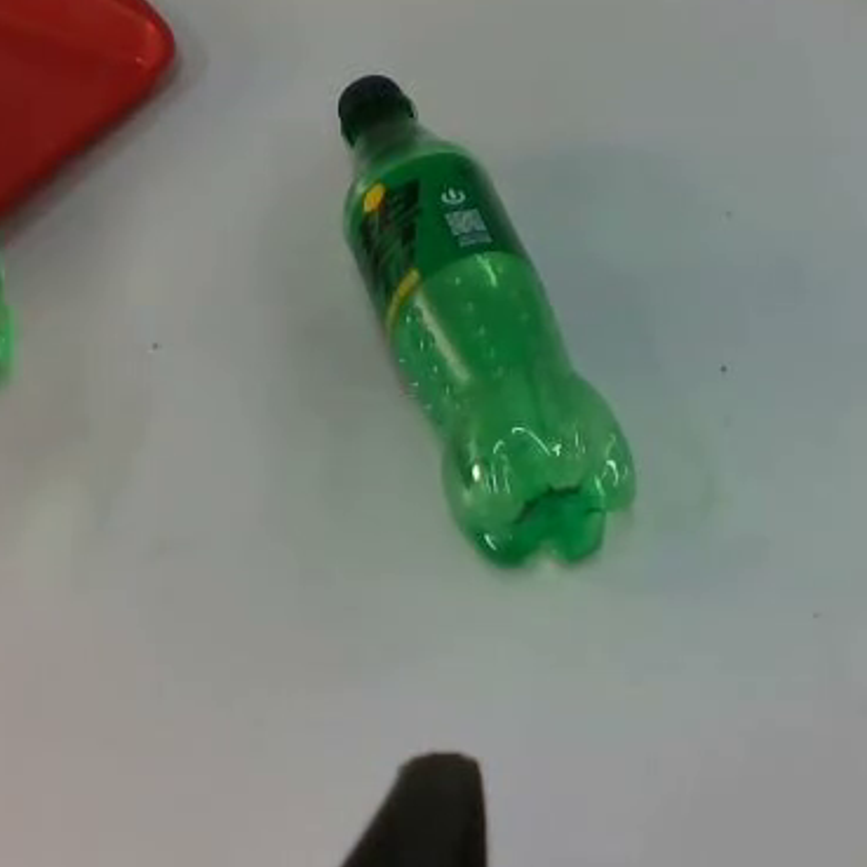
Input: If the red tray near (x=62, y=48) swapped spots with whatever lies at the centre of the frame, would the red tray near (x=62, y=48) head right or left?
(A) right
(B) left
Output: A
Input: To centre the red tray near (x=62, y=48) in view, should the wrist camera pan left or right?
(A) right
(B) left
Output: B
